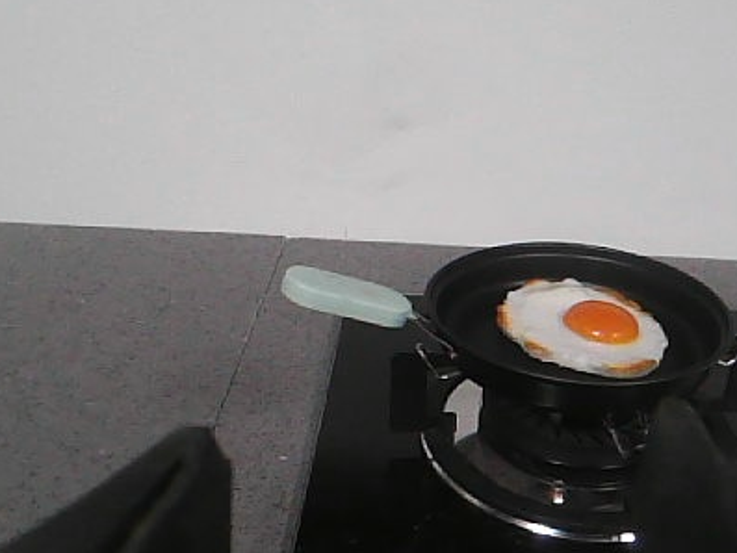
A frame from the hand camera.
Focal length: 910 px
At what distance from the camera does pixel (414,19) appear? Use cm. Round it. About 68 cm
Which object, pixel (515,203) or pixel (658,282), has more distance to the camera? Pixel (515,203)
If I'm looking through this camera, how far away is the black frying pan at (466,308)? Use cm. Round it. About 51 cm
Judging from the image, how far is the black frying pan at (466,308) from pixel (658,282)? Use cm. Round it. About 11 cm
